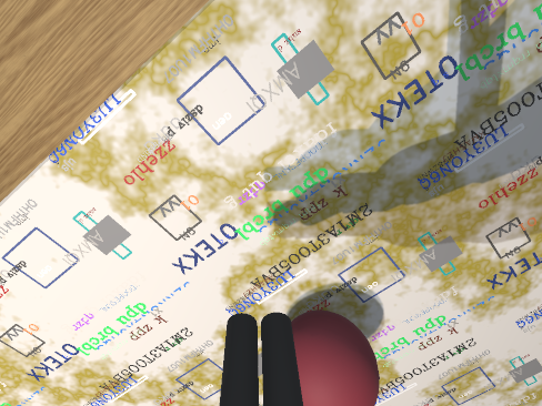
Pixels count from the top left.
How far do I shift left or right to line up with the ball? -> right by 4.4 cm
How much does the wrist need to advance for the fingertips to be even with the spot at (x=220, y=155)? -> 6.9 cm
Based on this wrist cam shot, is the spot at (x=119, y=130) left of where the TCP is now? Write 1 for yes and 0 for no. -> 1
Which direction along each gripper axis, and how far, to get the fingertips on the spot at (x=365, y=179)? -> right by 6.9 cm / up by 4.1 cm / forward by 7.2 cm
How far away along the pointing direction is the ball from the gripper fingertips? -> 1.7 cm
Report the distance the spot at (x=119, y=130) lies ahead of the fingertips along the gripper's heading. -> 6.7 cm
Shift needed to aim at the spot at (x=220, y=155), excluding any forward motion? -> left by 2.2 cm / up by 5.7 cm
